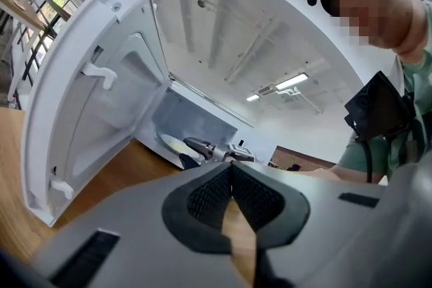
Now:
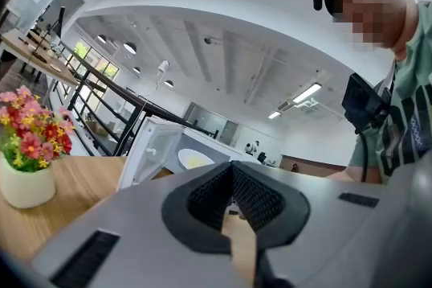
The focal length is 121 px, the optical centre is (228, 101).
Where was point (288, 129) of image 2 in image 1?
[263, 114]
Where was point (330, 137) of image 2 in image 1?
[304, 127]
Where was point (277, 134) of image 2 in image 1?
[252, 118]
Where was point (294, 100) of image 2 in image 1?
[277, 86]
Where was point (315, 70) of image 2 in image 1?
[305, 61]
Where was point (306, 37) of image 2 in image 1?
[316, 19]
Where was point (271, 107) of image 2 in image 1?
[251, 89]
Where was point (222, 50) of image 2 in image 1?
[214, 18]
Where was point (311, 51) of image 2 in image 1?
[318, 35]
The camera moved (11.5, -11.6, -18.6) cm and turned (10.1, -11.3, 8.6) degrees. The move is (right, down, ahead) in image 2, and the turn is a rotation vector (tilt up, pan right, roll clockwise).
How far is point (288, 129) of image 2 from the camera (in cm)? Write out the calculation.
In image 1: (263, 114)
Lens distortion: too large to triangulate
Estimated depth ≈ 605.9 cm
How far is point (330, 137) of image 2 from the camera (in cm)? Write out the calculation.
In image 1: (304, 127)
Lens distortion: too large to triangulate
Estimated depth ≈ 302.8 cm
